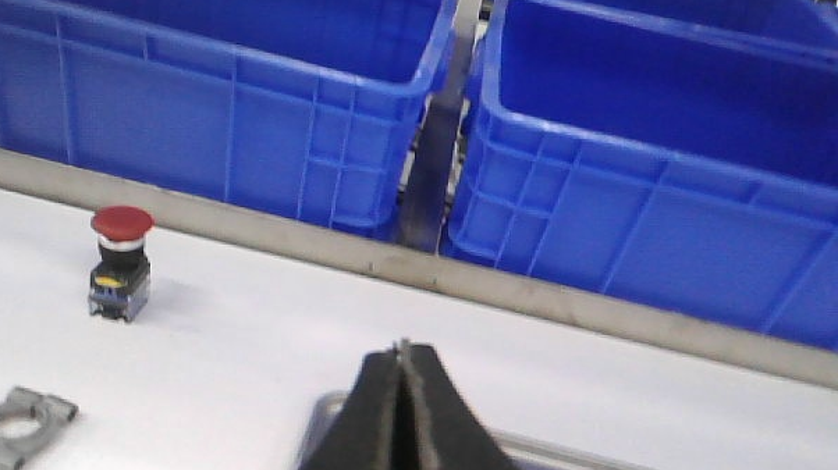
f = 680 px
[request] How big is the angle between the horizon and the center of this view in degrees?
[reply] 29 degrees.
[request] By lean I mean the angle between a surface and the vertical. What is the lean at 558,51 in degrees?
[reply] 7 degrees.
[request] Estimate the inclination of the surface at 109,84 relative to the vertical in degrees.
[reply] 10 degrees.
